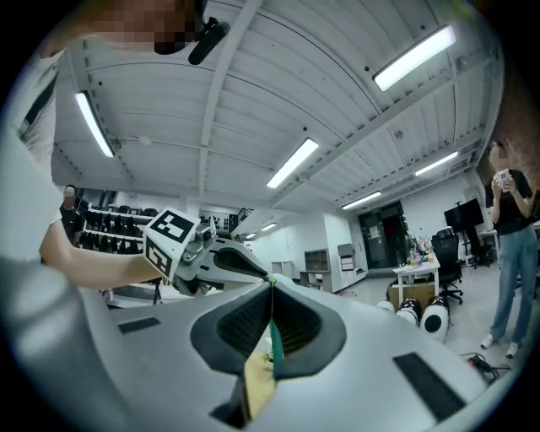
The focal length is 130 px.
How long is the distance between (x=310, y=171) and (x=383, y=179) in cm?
226.1

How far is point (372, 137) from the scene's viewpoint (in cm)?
167.1

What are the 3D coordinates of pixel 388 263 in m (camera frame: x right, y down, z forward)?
(4.285, 1.648, 3.599)

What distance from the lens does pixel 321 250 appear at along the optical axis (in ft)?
11.336

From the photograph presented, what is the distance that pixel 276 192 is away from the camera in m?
3.478

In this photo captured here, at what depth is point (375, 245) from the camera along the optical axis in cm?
415.6

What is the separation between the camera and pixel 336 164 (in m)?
2.417

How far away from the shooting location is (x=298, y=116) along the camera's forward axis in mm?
1472

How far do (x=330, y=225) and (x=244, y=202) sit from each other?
2625mm

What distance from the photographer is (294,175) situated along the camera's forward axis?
108.36 inches

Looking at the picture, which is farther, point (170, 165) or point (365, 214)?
point (365, 214)

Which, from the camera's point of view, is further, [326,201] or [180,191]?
[326,201]

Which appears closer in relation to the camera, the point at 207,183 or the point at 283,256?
the point at 207,183

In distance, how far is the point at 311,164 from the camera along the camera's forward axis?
243.7 centimetres

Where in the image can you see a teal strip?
[276, 350]

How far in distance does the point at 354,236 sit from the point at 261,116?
15.478 ft

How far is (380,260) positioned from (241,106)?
6024 mm

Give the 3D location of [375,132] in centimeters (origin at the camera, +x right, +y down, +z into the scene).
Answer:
(154.6, -131.0, 136.9)
